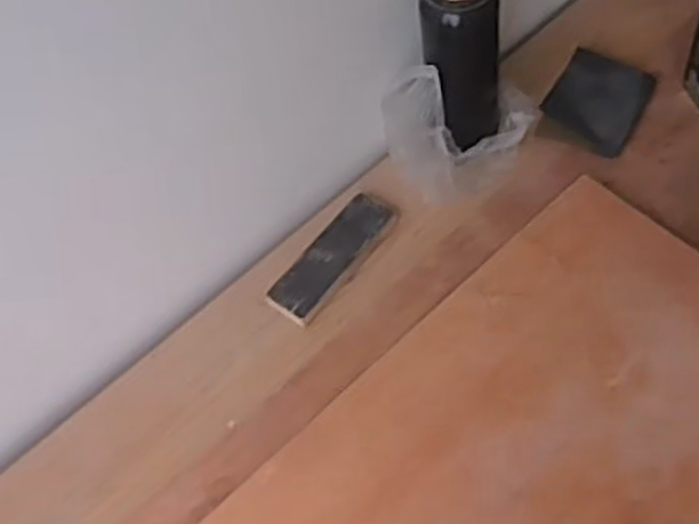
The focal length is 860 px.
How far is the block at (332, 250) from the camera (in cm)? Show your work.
Opposite edges: (386, 199), (282, 314)
True span ~ 18.2 cm
Span in the image = sqrt((386 - 282)**2 + (314 - 199)**2) = 155 px
Distance from the camera = focal length * true span / span in the image = 860 * 18.2 / 155 = 101.0 cm
